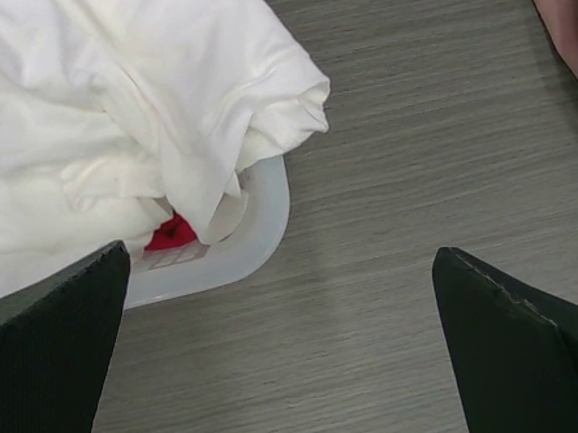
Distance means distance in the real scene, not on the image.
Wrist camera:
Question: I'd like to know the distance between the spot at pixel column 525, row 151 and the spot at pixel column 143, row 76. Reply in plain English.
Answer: Around 252mm, point to point.

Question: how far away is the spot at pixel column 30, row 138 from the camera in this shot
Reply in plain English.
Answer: I'd say 211mm.

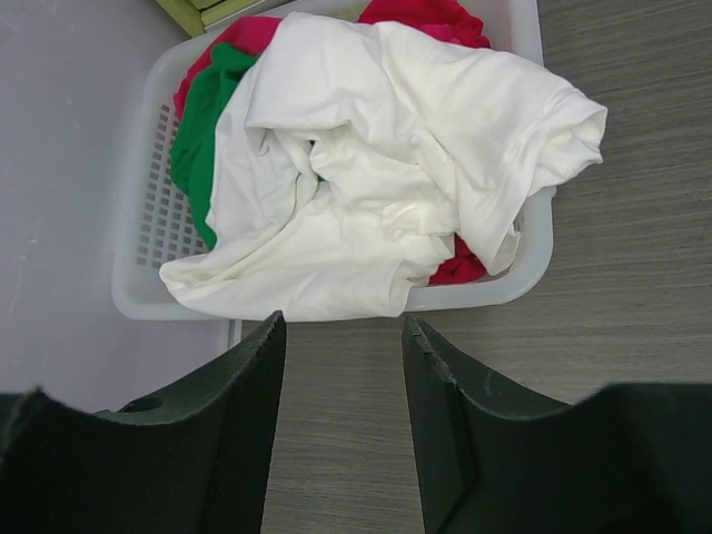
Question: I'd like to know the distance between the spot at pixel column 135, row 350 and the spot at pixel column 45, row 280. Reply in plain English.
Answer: Around 101mm, point to point.

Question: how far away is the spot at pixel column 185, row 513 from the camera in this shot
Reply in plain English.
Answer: I'd say 62mm.

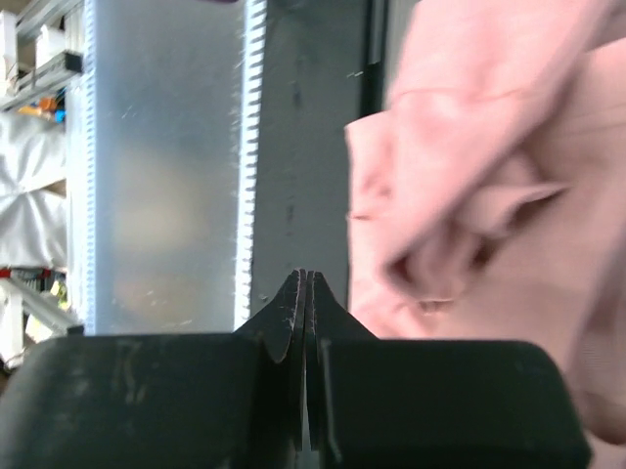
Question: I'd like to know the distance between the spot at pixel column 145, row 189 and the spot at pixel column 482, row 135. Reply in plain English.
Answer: Around 427mm, point to point.

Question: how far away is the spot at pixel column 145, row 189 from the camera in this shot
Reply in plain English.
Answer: I'd say 470mm.

